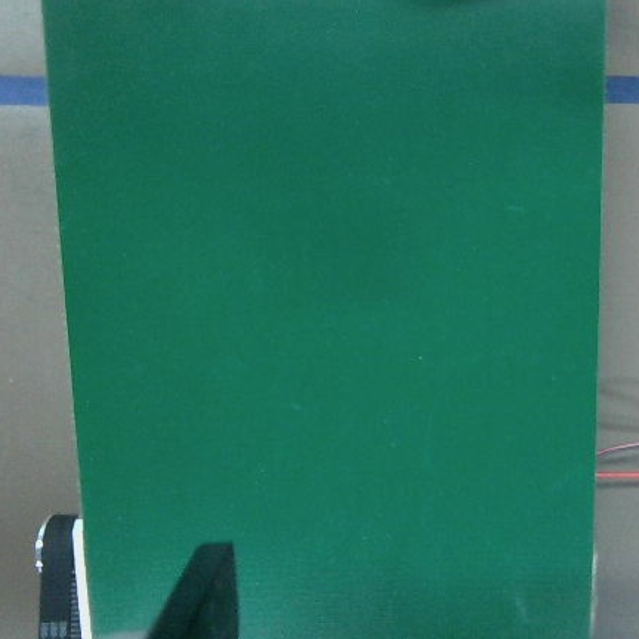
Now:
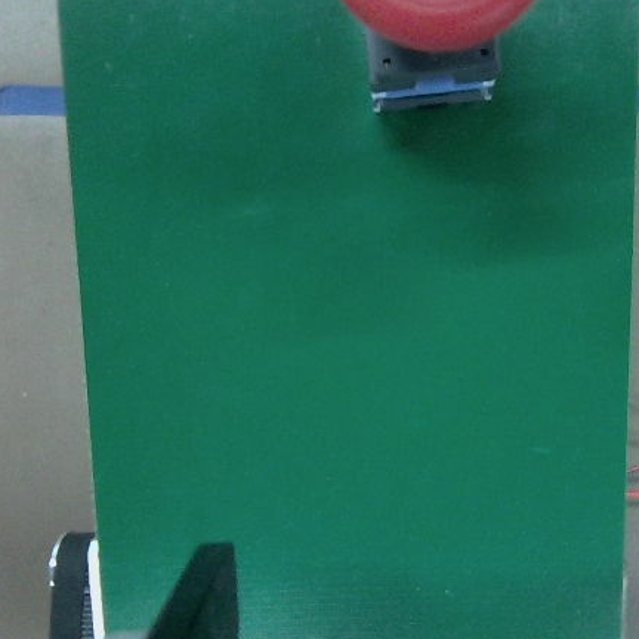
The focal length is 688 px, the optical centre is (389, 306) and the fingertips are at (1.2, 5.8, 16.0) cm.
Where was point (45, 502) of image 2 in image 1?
[32, 485]
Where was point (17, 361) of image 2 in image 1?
[3, 347]
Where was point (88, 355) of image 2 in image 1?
[73, 340]
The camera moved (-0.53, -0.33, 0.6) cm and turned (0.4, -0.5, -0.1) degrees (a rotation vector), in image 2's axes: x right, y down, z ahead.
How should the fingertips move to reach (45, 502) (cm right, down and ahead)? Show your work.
Same point in image 1: (32, 485)
Lens distortion: small
Corrected for the turn = (32, 485) rotated by (-0.4, 0.5, 0.1) degrees = (39, 489)
Disparity in y = 489 - 502 = -13 px
Pixels from centre = 489 - 306 = 183 px
Depth = (focal length * move down - pixels from centre * move ahead) / disparity = (688 * (-0.33) - 183 * 0.6) / (-13) = (-227.04 - 109.8) / (-13) = -336.84 / (-13) = 25.9 cm
Right of the camera = (x - centre x) * depth / focal length = (45 - 389) * 25.9 / 688 = -13.0 cm
Down from the camera = (y - centre y) * depth / focal length = (502 - 306) * 25.9 / 688 = 7.4 cm
Offset = (right, down, depth) - fingertips = (-13.0, 7.4, 25.9) - (1.2, 5.8, 16.0) = (-14.2, 1.6, 9.9) cm
Between the fingers? no
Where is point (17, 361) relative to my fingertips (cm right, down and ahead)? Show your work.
Same point in image 1: (3, 347)
Lens distortion: small
Corrected for the turn = (3, 347) rotated by (-0.4, 0.5, 0.1) degrees = (11, 351)
Disparity in y = 351 - 361 = -10 px
Pixels from centre = 351 - 306 = 45 px
Depth = (focal length * move down - pixels from centre * move ahead) / disparity = (688 * (-0.33) - 45 * 0.6) / (-10) = (-227.04 - 27) / (-10) = -254.04 / (-10) = 25.4 cm
Right of the camera = (x - centre x) * depth / focal length = (17 - 389) * 25.4 / 688 = -13.7 cm
Down from the camera = (y - centre y) * depth / focal length = (361 - 306) * 25.4 / 688 = 2.0 cm
Offset = (right, down, depth) - fingertips = (-13.7, 2.0, 25.4) - (1.2, 5.8, 16.0) = (-14.9, -3.8, 9.4) cm
Between the fingers? no
